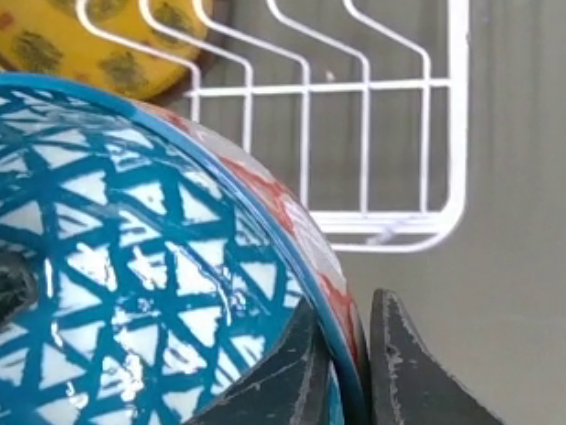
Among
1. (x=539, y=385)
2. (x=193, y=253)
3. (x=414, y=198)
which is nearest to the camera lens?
(x=193, y=253)

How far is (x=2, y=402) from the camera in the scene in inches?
7.07

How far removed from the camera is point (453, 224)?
0.347m

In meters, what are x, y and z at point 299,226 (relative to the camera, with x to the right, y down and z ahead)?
(0.003, 0.002, 0.130)

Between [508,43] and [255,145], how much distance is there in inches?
5.55

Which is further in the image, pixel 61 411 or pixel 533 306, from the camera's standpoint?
pixel 533 306

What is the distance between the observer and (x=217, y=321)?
17.4 centimetres

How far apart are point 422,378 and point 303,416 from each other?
0.064 feet

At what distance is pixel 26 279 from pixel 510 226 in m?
0.234

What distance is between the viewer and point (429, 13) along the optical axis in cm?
35.8

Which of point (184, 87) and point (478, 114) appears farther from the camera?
point (184, 87)

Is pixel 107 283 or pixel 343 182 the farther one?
pixel 343 182

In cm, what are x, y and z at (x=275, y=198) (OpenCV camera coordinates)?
(-0.1, -0.2, 13.0)

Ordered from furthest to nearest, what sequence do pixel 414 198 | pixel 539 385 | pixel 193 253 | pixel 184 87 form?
pixel 184 87 → pixel 414 198 → pixel 539 385 → pixel 193 253

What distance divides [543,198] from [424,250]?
63 millimetres

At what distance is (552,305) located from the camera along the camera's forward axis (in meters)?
0.329

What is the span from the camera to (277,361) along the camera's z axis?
104 millimetres

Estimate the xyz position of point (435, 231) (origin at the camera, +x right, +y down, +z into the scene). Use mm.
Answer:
(75, 10, 349)

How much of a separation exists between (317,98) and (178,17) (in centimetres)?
8.4

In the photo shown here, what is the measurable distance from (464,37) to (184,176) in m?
0.234

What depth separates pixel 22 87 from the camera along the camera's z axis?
0.418 feet

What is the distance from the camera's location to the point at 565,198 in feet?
1.080

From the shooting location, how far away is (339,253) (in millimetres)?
369
